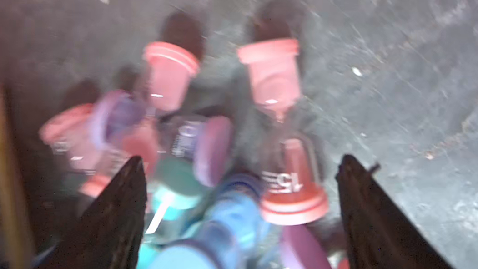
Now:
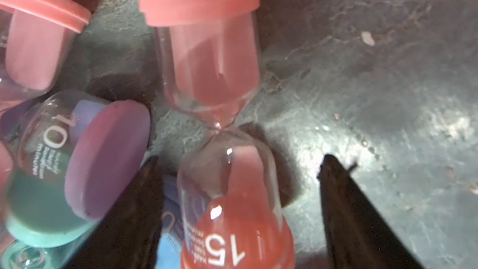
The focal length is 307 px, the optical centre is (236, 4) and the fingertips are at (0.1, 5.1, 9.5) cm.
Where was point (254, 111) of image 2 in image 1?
[297, 121]
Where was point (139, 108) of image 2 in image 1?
[228, 121]
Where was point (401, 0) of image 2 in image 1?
[371, 50]
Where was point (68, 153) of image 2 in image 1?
[197, 139]
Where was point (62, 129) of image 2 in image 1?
[190, 127]
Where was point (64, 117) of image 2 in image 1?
[189, 121]
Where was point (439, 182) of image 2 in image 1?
[407, 154]
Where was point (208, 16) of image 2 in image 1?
[276, 55]
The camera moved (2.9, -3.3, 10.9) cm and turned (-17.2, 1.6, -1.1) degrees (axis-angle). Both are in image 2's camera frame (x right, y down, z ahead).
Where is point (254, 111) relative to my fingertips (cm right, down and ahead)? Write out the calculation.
Match in image 1: (297, 121)
Lens distortion: small
With the camera's turn undone = (297, 121) rotated by (17.2, -1.6, 1.1) degrees = (283, 24)
Parallax in y = 24 - 111 = -87 px
Pixels from centre = 24 - 4 = 20 px
Depth = (focal length · move down - pixels from centre · move ahead) / parallax = (307 · (-3.3) - 20 · 10.9) / (-87) = (-1013.1 - 218) / (-87) = -1231.1 / (-87) = 14.2 cm
Right of the camera ≈ 0.8 cm
Down from the camera ≈ 4.6 cm
From the fingertips = (right, down, depth) - fingertips = (0.8, 4.6, 14.2) - (0.1, 5.1, 9.5) = (0.7, -0.5, 4.7) cm
If I closed now, would that point be between the fingertips? no
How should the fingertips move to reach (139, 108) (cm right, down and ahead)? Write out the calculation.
Match in image 1: (228, 121)
Lens distortion: small
With the camera's turn undone = (228, 121) rotated by (17.2, -1.6, 1.1) degrees = (219, 23)
Parallax in y = 23 - 108 = -85 px
Pixels from centre = 23 - 4 = 19 px
Depth = (focal length · move down - pixels from centre · move ahead) / parallax = (307 · (-3.3) - 19 · 10.9) / (-85) = (-1013.1 - 207.1) / (-85) = -1220.2 / (-85) = 14.4 cm
Right of the camera ≈ -4.6 cm
Down from the camera ≈ 4.6 cm
From the fingertips = (right, down, depth) - fingertips = (-4.6, 4.6, 14.4) - (0.1, 5.1, 9.5) = (-4.7, -0.5, 4.9) cm
If I closed now, would that point be between the fingertips? no
